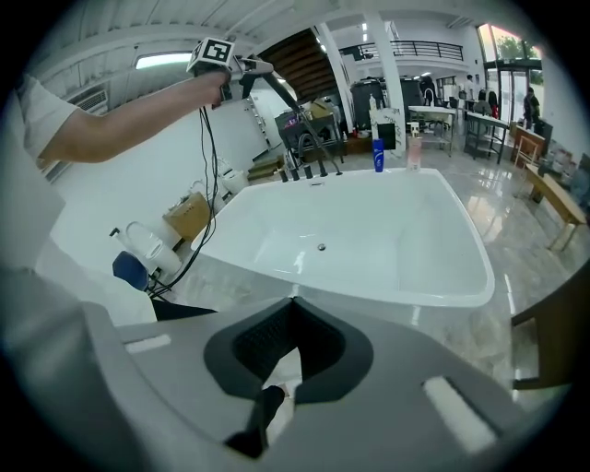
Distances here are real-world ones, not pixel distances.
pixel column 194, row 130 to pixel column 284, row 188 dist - 313.1 centimeters
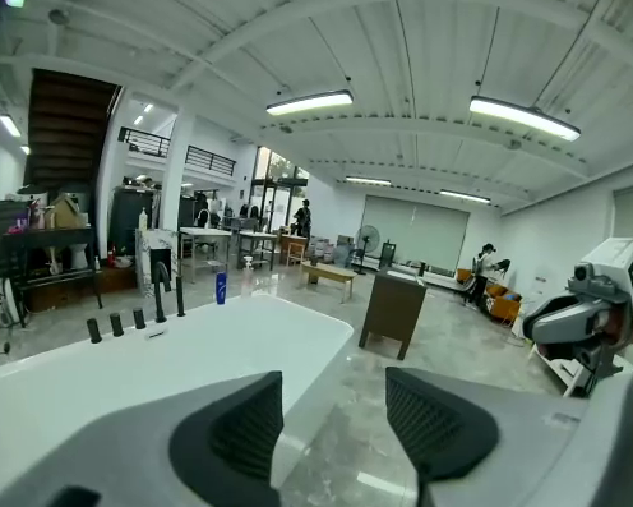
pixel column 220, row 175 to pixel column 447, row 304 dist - 810.4 centimeters
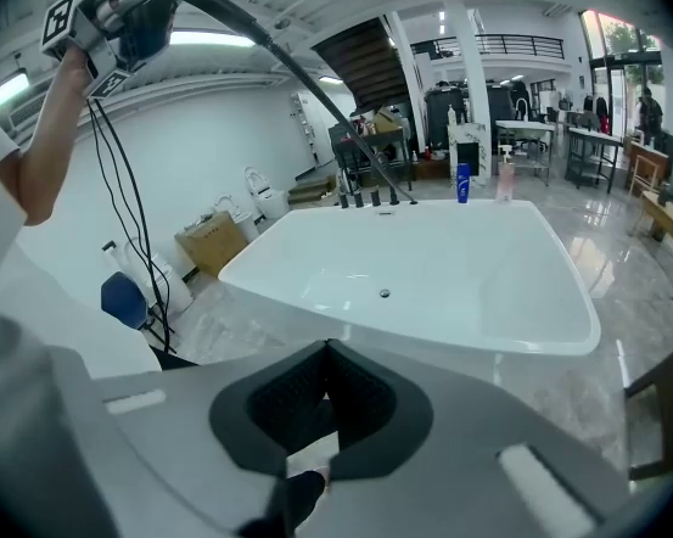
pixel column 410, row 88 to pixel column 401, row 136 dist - 108.0 centimeters
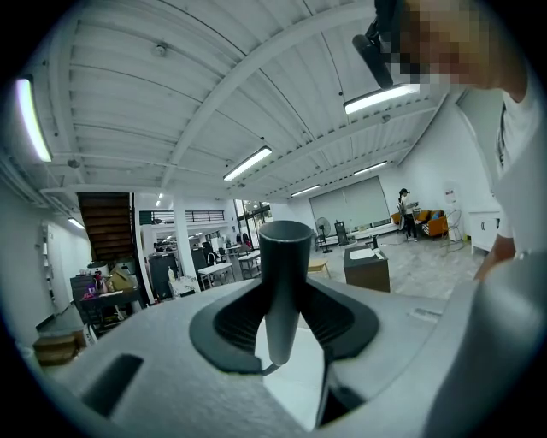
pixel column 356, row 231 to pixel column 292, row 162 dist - 428.0 centimeters
